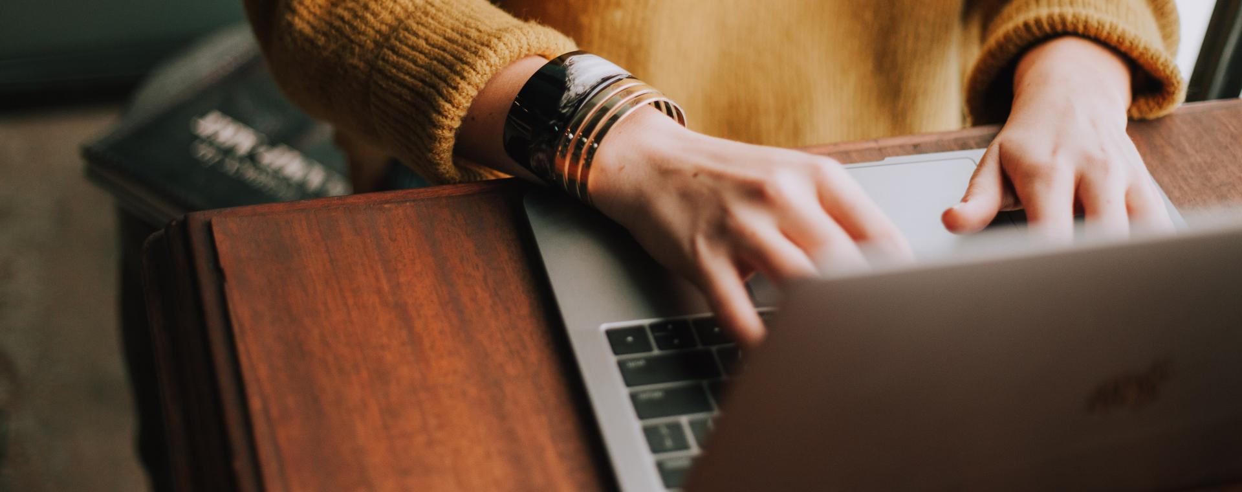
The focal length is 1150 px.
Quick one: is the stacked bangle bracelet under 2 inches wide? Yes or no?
No

